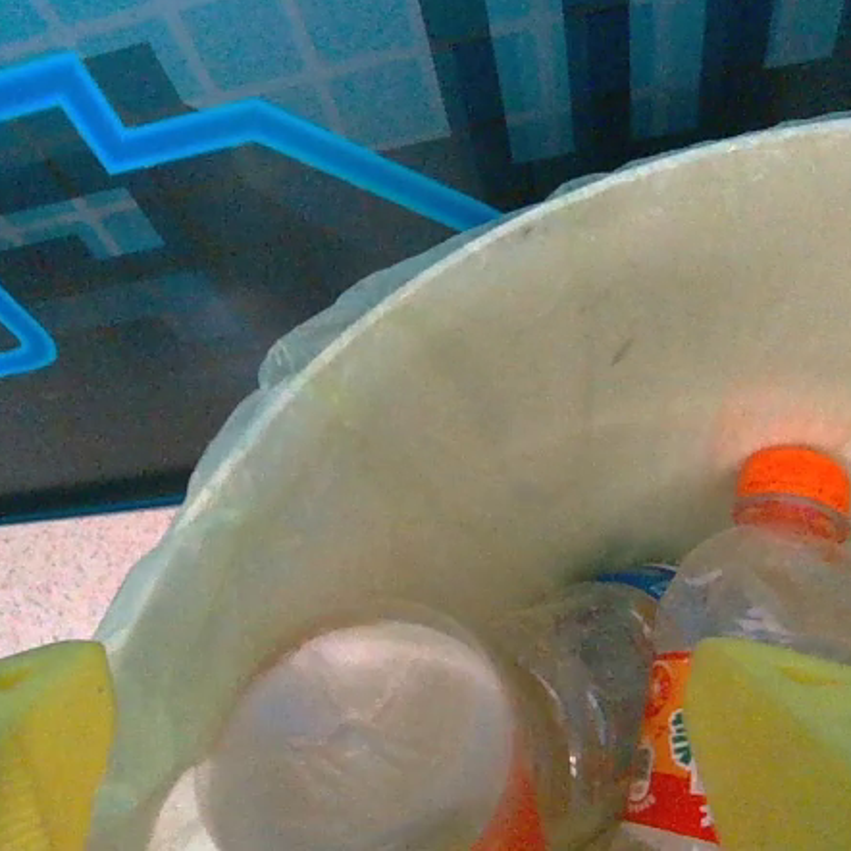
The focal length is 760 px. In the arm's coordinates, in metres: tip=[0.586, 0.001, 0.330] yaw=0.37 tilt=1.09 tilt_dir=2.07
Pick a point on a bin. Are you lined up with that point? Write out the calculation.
Bin: at (522, 412)
Going straight down, the gripper lands at: (473, 756)
Error right in the image ≈ 0.016 m
Error up in the image ≈ 0.079 m
Image right, in the arm's axes = (cos(yaw), sin(yaw)) = (cos(0.37), sin(0.37)) = (0.932, 0.362)
Image up, in the arm's axes = (-sin(yaw), cos(yaw)) = (-0.362, 0.932)
Move = error right · image right + error up · image up = 0.016 · (0.932, 0.362) + 0.079 · (-0.362, 0.932) = (-0.014, 0.079) m
Goal = tip + move = (0.586, 0.001) + (-0.014, 0.079) = (0.572, 0.080) m
Distance to move = √((-0.014)² + 0.079²) = 0.080 m
Lined up (within 0.02 m)? 0.080 ≥ 0.02, so no
